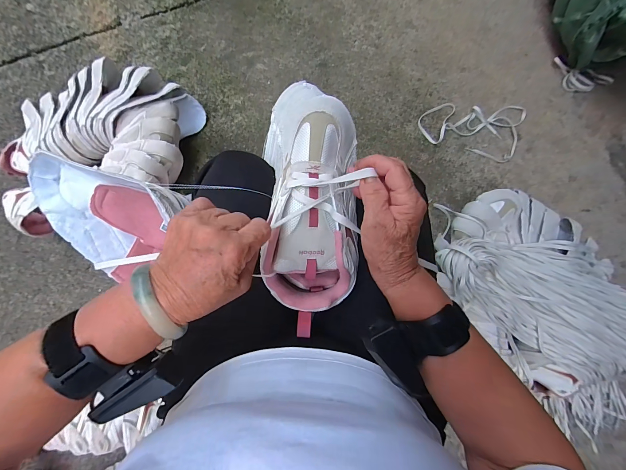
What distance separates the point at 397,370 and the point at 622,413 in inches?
37.43

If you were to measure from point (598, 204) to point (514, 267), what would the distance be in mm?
433

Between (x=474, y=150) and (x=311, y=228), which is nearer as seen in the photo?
(x=311, y=228)

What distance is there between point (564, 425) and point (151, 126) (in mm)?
1282

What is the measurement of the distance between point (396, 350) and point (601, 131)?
3.231ft

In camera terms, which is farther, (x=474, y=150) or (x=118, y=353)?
(x=474, y=150)

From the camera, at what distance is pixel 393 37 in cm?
83.0

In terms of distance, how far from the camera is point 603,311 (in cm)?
61.7

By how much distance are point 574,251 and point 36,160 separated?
0.985 m

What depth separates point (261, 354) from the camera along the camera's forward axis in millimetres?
314

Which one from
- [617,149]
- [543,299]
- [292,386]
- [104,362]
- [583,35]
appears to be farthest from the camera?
[617,149]

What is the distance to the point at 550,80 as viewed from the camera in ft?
2.620

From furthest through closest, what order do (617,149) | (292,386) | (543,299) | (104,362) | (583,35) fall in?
1. (617,149)
2. (583,35)
3. (543,299)
4. (292,386)
5. (104,362)

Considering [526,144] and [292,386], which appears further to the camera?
[526,144]

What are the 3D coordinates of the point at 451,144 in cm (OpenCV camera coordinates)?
(38.3, -25.0, 79.8)

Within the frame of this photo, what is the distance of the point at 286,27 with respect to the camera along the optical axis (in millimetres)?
846

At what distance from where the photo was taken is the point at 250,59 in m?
0.844

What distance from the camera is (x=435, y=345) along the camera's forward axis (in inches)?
10.01

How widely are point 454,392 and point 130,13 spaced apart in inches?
47.68

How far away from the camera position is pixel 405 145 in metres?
0.808

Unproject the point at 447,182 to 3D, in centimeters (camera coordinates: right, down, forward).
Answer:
(37.1, -14.5, 79.8)

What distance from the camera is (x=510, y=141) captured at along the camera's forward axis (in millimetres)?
794

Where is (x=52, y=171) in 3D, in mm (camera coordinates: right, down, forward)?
(-353, -86, 391)
